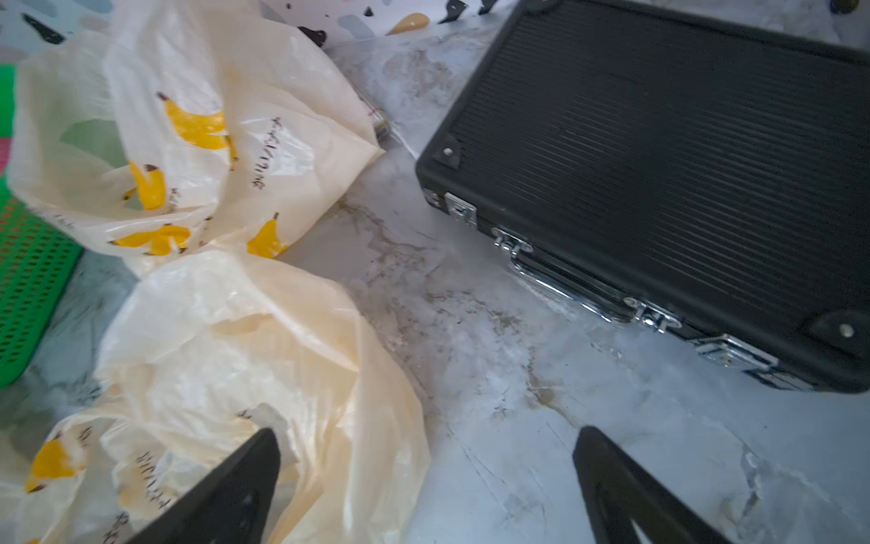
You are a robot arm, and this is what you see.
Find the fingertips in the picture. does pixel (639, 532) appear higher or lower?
Lower.
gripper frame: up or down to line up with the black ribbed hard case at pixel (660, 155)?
Up.
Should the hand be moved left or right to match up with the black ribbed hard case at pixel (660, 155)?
right
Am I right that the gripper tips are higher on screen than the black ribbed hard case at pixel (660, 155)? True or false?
False.
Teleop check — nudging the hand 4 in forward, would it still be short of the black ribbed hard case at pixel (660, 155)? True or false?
True.
